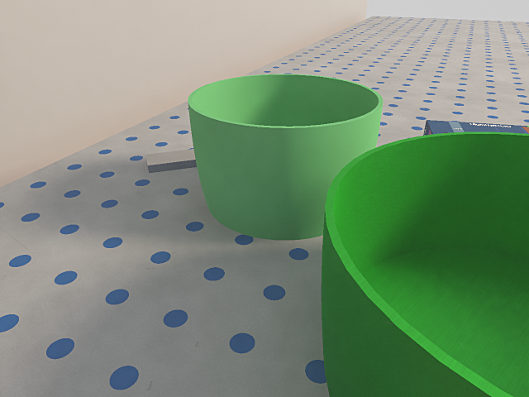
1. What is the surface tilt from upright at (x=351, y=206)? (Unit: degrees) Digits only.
2
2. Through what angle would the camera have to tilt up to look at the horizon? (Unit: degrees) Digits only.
29
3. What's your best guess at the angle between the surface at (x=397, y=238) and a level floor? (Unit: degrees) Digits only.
85
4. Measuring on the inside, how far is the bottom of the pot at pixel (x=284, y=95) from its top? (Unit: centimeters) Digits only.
7.1
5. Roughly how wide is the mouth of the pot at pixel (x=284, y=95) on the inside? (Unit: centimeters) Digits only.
11.6
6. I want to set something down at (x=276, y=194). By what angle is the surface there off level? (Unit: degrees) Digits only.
86
